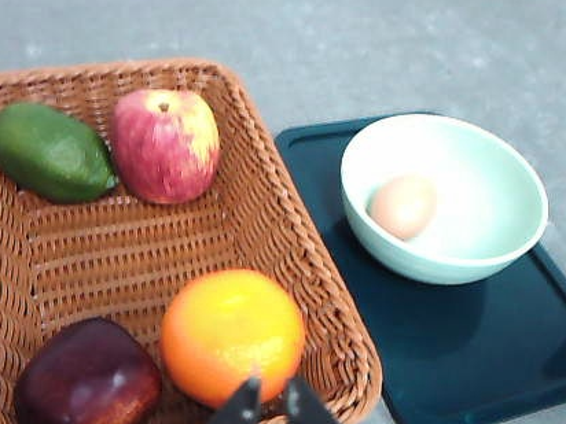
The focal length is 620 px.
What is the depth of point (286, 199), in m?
0.381
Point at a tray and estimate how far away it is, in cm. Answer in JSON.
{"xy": [481, 338], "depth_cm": 41.0}
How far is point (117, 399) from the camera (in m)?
0.287
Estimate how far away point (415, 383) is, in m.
0.381
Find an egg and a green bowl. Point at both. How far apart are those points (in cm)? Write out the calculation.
Egg: pixel (403, 207), depth ≈ 44.6 cm
Green bowl: pixel (448, 202), depth ≈ 46.7 cm
Difference across the image ≈ 3.8 cm
Depth difference = 46.7 - 44.6 = 2.1 cm
Distance = √(difference across the image² + depth difference²) = √(3.8² + 2.1²) = 4.3 cm
